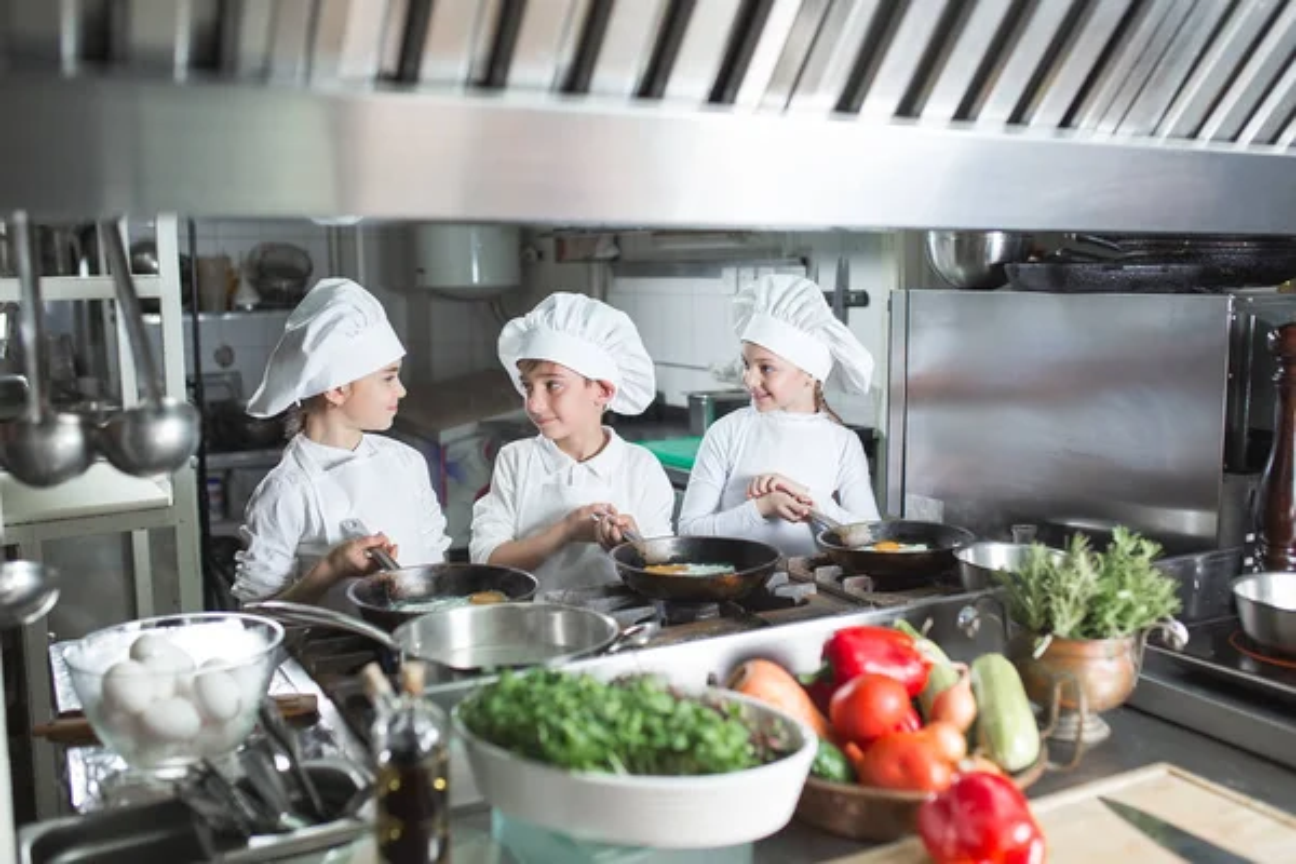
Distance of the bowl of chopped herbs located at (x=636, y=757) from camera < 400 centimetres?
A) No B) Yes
B)
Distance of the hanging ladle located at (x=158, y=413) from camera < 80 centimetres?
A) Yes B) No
B)
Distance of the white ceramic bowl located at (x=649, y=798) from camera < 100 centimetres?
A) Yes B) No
B)
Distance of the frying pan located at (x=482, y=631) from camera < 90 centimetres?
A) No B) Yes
A)
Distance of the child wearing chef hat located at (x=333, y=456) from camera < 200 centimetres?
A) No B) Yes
A)
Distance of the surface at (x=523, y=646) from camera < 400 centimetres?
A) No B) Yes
B)
